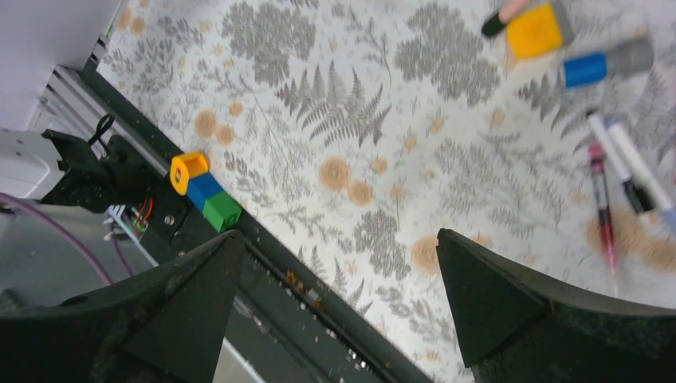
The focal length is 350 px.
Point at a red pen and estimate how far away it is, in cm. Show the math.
Position in the image: (599, 183)
Edges: (594, 144), (611, 269)
Span in pixels = √((611 - 594)² + (269 - 144)²) = 126 px
True span ≈ 11.9 cm
Distance from the camera = focal length × true span / span in pixels = 350 × 11.9 / 126 = 33.1 cm
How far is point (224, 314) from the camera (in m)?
0.125
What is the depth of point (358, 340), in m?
0.424
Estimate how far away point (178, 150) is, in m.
0.522
